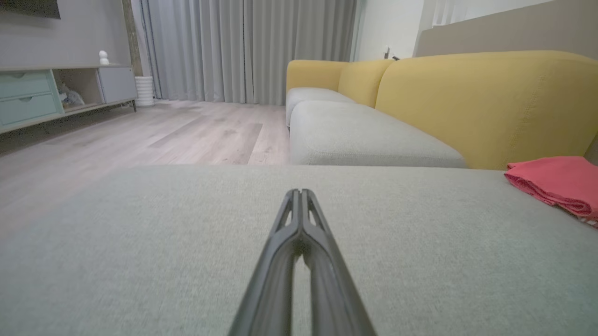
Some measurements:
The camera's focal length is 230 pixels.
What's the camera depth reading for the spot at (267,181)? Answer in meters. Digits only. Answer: 0.38
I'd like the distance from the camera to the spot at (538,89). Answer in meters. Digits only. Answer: 0.58
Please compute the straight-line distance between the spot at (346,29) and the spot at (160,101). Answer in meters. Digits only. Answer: 2.91
